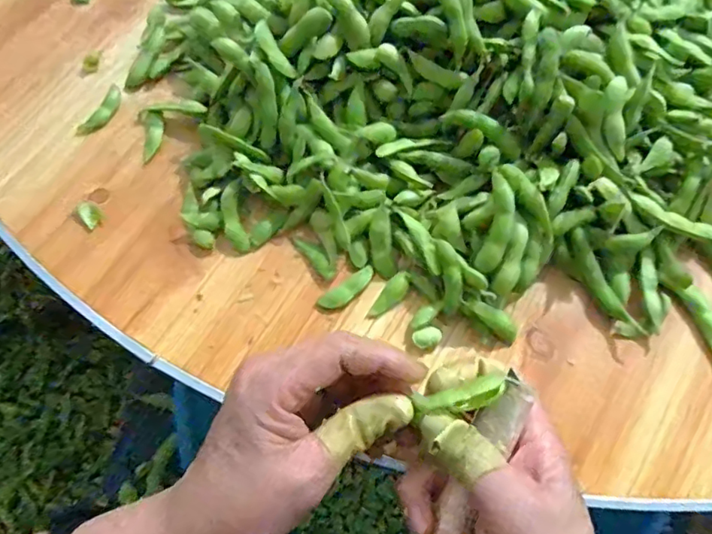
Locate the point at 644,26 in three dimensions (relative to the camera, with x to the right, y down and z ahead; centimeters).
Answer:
(18.5, -15.4, 35.7)

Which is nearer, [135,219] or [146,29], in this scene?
[135,219]

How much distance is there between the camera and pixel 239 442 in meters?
0.243

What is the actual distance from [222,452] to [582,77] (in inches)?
11.53

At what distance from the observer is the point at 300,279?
353 mm

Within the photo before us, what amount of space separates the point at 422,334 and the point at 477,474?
11.0 cm

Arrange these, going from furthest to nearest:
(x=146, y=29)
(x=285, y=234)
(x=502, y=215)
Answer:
1. (x=146, y=29)
2. (x=285, y=234)
3. (x=502, y=215)

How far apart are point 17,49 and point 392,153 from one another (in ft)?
0.996

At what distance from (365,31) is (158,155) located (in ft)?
0.540

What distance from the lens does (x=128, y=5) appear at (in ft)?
1.477

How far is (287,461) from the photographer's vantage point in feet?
0.798

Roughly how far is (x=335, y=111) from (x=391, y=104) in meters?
0.038

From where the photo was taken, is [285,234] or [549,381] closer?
[549,381]

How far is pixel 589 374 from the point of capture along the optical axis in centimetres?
32.7

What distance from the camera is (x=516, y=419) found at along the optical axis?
0.253m

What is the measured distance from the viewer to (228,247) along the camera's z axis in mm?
363

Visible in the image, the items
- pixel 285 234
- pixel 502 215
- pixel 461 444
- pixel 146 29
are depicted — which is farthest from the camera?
pixel 146 29

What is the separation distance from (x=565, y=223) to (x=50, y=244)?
1.066 feet

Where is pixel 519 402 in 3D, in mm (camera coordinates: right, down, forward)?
(74, 62, 254)

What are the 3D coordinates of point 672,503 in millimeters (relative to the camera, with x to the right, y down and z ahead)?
(169, 126, 295)

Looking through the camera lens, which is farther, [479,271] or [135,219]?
[135,219]

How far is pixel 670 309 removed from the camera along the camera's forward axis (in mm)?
336

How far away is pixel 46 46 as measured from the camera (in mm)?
435
